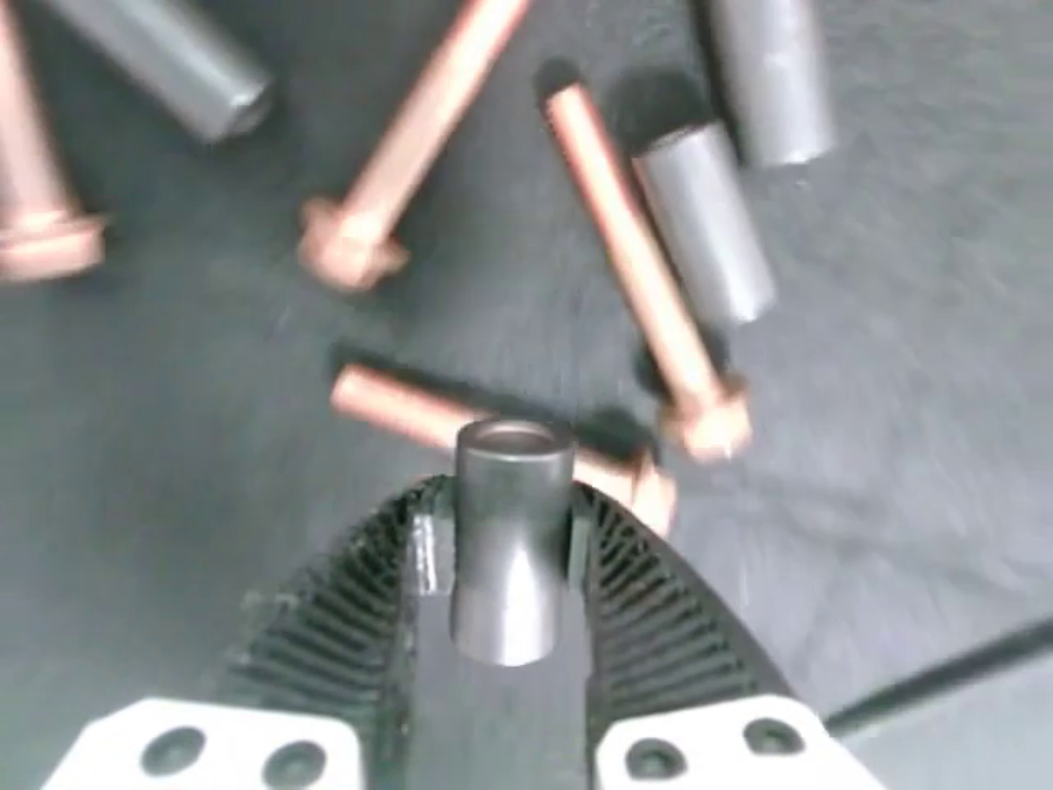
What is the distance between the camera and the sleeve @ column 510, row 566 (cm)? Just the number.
11.7
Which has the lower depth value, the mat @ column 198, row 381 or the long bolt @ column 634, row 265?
long bolt
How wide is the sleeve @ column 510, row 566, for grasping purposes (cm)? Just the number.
1.8
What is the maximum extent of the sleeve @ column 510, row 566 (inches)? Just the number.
1.6
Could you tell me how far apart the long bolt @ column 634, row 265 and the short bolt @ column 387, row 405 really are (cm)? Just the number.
6.2
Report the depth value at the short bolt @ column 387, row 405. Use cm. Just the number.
16.5
